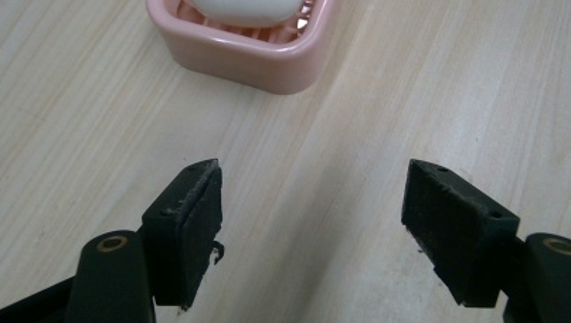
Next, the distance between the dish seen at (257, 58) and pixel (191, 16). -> Roughly 4.8 cm
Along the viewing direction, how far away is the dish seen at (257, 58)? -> Roughly 13.7 cm
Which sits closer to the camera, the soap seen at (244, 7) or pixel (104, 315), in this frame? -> Pixel (104, 315)
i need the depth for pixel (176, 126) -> Roughly 16.0 cm
